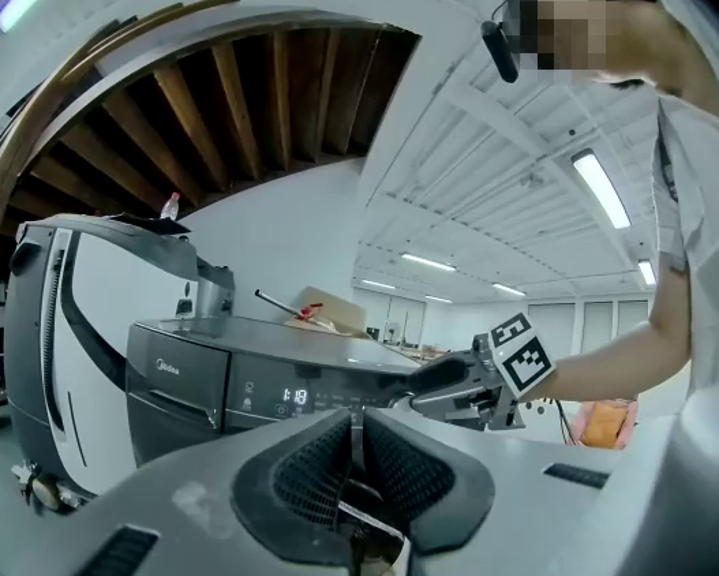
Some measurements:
**Question:** What's farther from the viewpoint: pixel x=250, y=246 or the washing machine near x=227, y=384?
**Answer:** Pixel x=250, y=246, I'd say.

**Question:** Distance of pixel x=247, y=221 from the lens?
**Answer:** Looks like 1.5 m.

**Question:** Is pixel x=515, y=356 further back in the scene than pixel x=439, y=265?
**Answer:** no

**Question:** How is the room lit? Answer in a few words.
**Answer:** Brightly, by white ceiling lights

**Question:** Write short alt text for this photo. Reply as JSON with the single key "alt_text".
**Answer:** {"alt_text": "Wide-angle view from a gripper of an arm with a marker cube reaching toward a dark grey appliance, with a wooden staircase overhead"}

**Question:** Which is farther from the spot the photo was taken from, pixel x=382, y=127 or pixel x=527, y=322?
**Answer:** It's pixel x=382, y=127.

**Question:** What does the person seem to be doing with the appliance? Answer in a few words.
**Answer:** Operating its control dial

